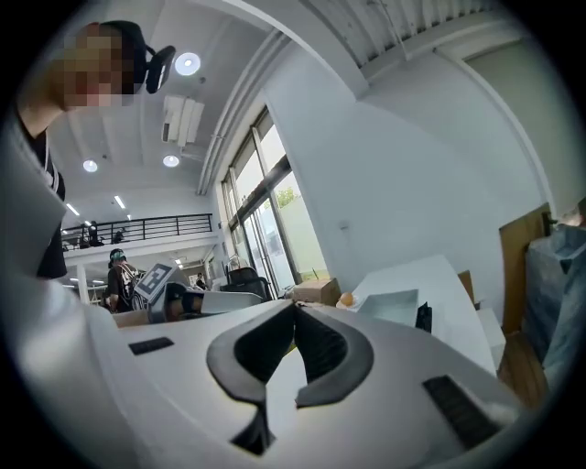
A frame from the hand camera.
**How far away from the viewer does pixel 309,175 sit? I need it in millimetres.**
1653 mm

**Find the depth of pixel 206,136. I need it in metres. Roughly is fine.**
3.52 m

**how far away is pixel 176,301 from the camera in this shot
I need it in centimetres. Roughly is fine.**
14 cm

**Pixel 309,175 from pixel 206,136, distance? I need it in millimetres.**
4299 mm

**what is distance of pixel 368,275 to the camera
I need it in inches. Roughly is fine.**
40 in

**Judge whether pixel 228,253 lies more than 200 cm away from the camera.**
Yes

